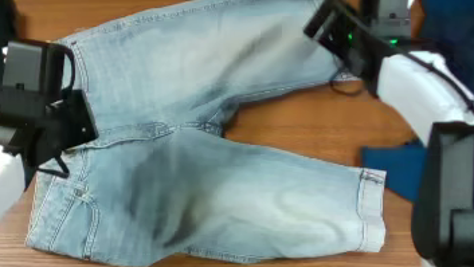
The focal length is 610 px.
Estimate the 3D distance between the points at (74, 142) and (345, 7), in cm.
42.9
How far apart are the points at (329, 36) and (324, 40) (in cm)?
0.9
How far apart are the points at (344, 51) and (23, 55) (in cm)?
46.6
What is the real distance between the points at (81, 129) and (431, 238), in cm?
41.1
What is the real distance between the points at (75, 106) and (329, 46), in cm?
38.5
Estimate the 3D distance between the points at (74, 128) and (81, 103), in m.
0.030
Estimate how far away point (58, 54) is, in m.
0.635
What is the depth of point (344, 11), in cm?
86.2
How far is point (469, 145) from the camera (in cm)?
52.4
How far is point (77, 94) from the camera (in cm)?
73.4
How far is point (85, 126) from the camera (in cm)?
74.1
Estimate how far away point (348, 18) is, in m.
0.866
